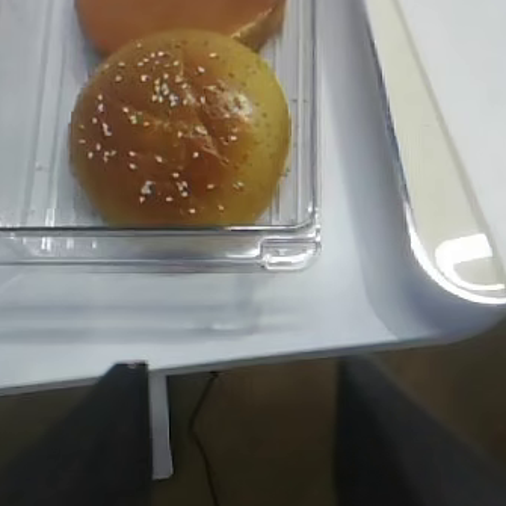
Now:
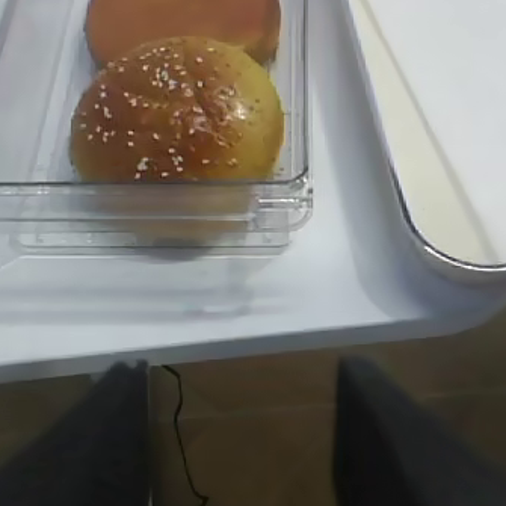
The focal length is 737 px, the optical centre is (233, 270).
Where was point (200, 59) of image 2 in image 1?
[201, 69]
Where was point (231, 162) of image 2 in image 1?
[237, 185]
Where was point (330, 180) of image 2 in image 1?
[338, 182]
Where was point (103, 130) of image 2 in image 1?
[103, 149]
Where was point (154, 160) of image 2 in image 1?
[158, 185]
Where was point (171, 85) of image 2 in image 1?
[172, 101]
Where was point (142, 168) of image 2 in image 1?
[146, 192]
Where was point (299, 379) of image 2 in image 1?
hidden
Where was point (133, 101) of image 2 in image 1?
[133, 118]
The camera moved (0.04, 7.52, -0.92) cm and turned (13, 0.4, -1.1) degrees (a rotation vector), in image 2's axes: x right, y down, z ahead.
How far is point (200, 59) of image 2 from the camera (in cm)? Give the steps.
Same point in image 1: (201, 69)
Lens distortion: small
With the camera's turn undone = (201, 69) rotated by (-13, -0.4, 1.1) degrees = (199, 240)
Disparity in y = 240 - 59 = 181 px
Pixels from centre = 240 - 270 = -30 px
Depth = (focal length · move down - pixels from centre · move ahead) / disparity = (737 · 7.52 - (-30) · (-0.92)) / 181 = (5542.24 - 27.6) / 181 = 5514.64 / 181 = 30.5 cm
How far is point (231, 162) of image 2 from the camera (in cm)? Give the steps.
Same point in image 1: (237, 185)
Lens distortion: small
With the camera's turn undone = (237, 185) rotated by (-13, -0.4, 1.1) degrees = (232, 353)
Disparity in y = 353 - 162 = 191 px
Pixels from centre = 353 - 270 = 83 px
Depth = (focal length · move down - pixels from centre · move ahead) / disparity = (737 · 7.52 - 83 · (-0.92)) / 191 = (5542.24 - (-76.36)) / 191 = 5618.6 / 191 = 29.4 cm
